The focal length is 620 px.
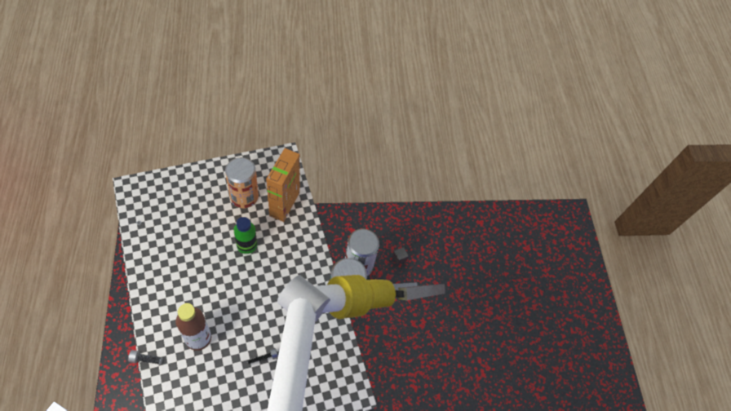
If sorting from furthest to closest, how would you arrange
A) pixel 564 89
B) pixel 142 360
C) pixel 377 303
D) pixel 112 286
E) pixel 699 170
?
pixel 564 89 > pixel 699 170 > pixel 112 286 > pixel 142 360 > pixel 377 303

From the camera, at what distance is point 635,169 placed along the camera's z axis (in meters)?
2.588

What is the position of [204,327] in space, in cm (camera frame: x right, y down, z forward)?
(-31.2, 23.6, 119.6)

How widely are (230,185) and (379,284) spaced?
1.526 feet

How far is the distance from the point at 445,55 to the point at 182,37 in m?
1.167

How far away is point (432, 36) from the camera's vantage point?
285.1cm

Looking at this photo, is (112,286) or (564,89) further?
(564,89)

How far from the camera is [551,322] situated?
1.377m

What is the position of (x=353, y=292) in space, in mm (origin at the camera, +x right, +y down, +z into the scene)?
(-20, 144, 1026)

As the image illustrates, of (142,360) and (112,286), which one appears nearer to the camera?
(142,360)

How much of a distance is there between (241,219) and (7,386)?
119.0 cm

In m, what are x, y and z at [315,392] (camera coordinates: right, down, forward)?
(-0.102, 0.379, 1.250)

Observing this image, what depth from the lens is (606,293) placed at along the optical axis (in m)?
1.424

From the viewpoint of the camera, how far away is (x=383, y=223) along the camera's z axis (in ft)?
4.786

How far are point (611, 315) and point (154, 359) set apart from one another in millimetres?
994

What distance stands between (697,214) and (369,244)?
5.934ft

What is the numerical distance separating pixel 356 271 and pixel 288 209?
0.257 meters

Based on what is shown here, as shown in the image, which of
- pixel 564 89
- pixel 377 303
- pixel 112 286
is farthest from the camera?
pixel 564 89

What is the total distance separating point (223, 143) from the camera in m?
2.454

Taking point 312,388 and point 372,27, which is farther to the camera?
point 372,27

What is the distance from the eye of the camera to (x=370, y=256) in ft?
4.223

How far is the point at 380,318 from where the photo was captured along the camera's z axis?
4.405ft

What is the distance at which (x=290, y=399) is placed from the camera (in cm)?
80.4
